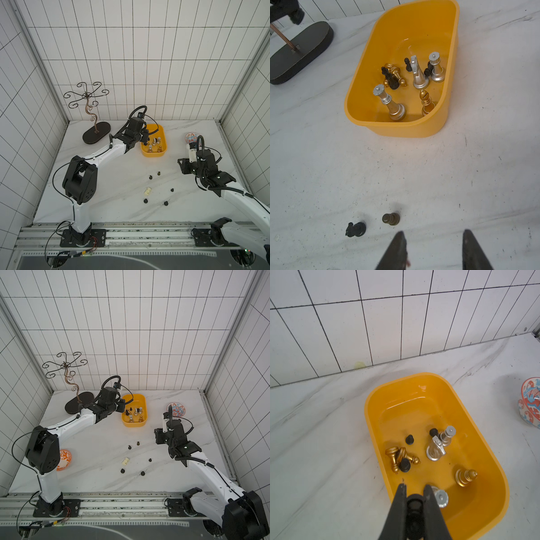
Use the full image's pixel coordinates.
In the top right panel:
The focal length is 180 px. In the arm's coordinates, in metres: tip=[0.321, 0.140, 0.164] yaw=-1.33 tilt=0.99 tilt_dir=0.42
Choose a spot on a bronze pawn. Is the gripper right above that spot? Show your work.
Bronze pawn: pixel (390, 219)
Going straight down, the gripper lands at: (464, 244)
Offset right in the picture ≈ -0.091 m
Offset up in the picture ≈ 0.025 m
Picture right, in the arm's axes = (cos(yaw), sin(yaw)) = (cos(-1.33), sin(-1.33)) = (0.238, -0.971)
Picture up, in the arm's axes = (-sin(yaw), cos(yaw)) = (0.971, 0.238)
Move = offset right × picture right + offset up × picture up = -0.091 × (0.238, -0.971) + 0.025 × (0.971, 0.238) = (0.003, 0.094) m
New position = tip + move = (0.321, 0.140) + (0.003, 0.094) = (0.324, 0.234) m
Length of the move = √(0.003² + 0.094²) = 0.094 m
Lined up (within 0.02 m)? 0.094 ≥ 0.02, so no
